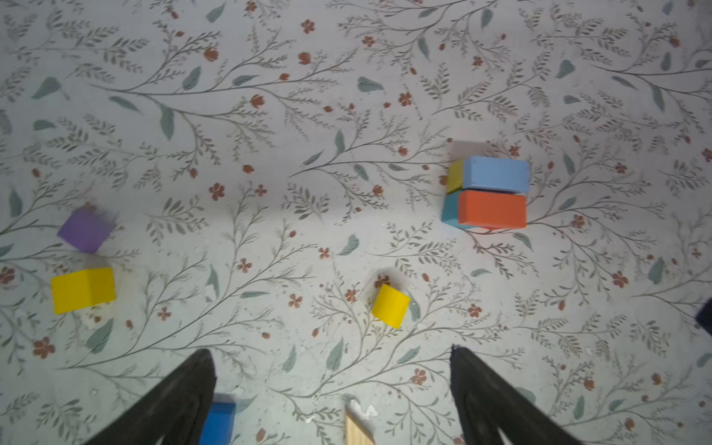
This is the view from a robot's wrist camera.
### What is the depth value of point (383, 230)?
Roughly 27.4 cm

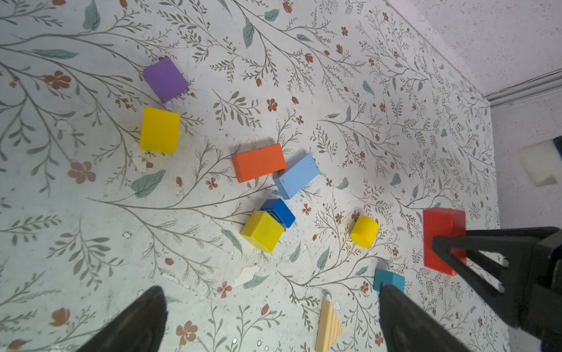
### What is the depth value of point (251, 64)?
Roughly 28.5 cm

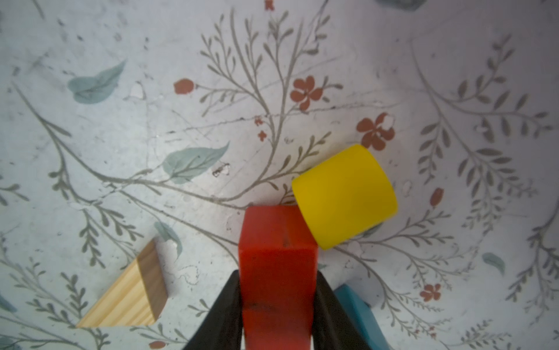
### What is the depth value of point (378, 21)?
Roughly 7.5 cm

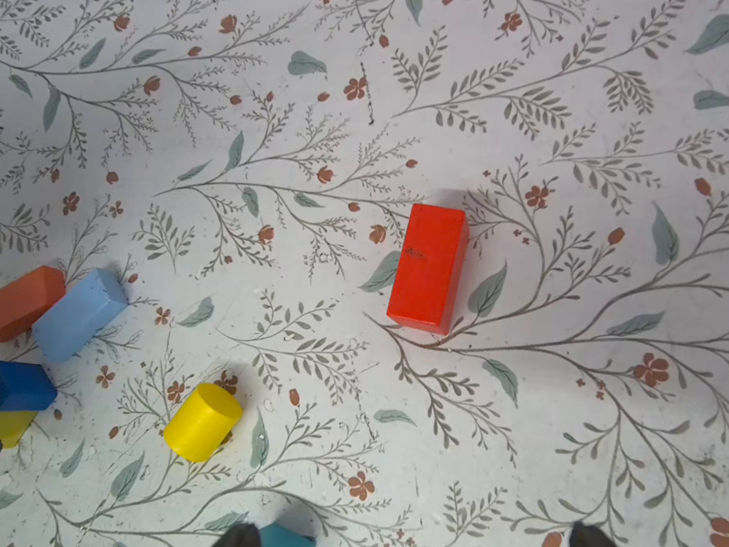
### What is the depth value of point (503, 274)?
Roughly 23.6 cm

